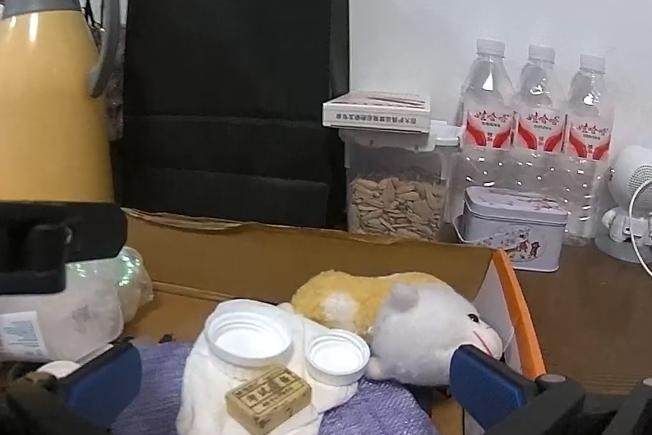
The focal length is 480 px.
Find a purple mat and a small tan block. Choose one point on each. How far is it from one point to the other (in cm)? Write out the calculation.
Purple mat: pixel (361, 433), depth ~ 18.8 cm
Small tan block: pixel (269, 399), depth ~ 18.7 cm
Gap across the image ~ 4.2 cm
Depth gap = 18.8 - 18.7 = 0.1 cm
Straight-line distance = sqrt(gap across the image**2 + depth gap**2) = sqrt(4.2**2 + 0.1**2) = 4.2 cm
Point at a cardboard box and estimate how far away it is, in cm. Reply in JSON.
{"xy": [482, 264], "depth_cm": 30.4}
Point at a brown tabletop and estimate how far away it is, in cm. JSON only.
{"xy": [647, 350], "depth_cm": 29.3}
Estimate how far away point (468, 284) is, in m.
0.311
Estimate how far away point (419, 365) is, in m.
0.203
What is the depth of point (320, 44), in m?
0.435
